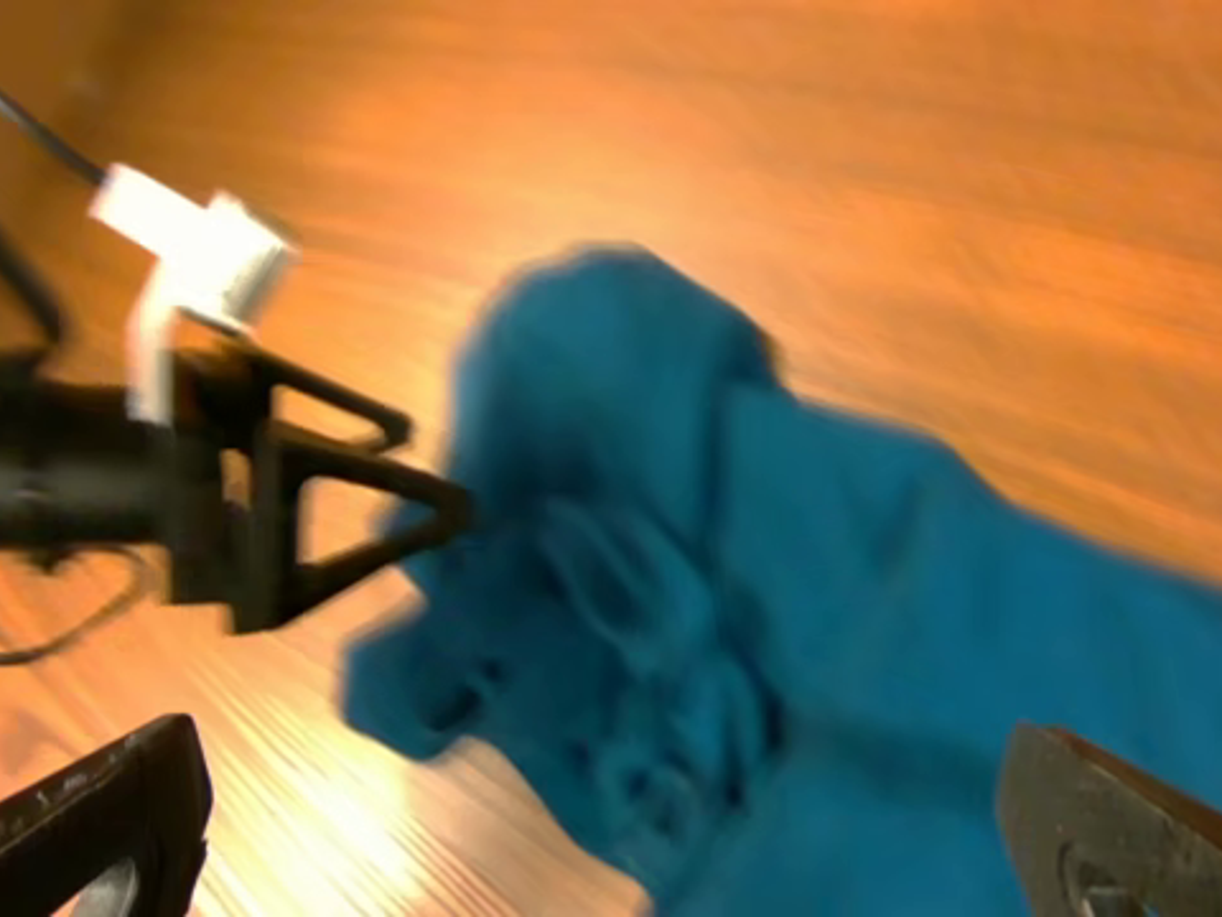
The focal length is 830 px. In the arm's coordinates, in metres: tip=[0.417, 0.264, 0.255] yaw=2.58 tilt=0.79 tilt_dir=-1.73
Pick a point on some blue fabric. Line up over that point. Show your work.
Blue fabric: pixel (749, 625)
Spot straight below the gripper: (856, 718)
Error right in the picture ≈ -0.041 m
Error up in the picture ≈ 0.035 m
Picture right, in the arm's axes = (cos(yaw), sin(yaw)) = (cos(2.58), sin(2.58)) = (-0.846, 0.533)
Picture up, in the arm's axes = (-sin(yaw), cos(yaw)) = (-0.533, -0.846)
Move = error right * picture right + error up * picture up = -0.041 * (-0.846, 0.533) + 0.035 * (-0.533, -0.846) = (0.016, -0.051) m
New position = tip + move = (0.417, 0.264) + (0.016, -0.051) = (0.433, 0.213) m
Length of the move = sqrt(0.016^2 + (-0.051)^2) = 0.053 m
Lined up before moving (within 0.02 m)? 0.053 >= 0.02, so no
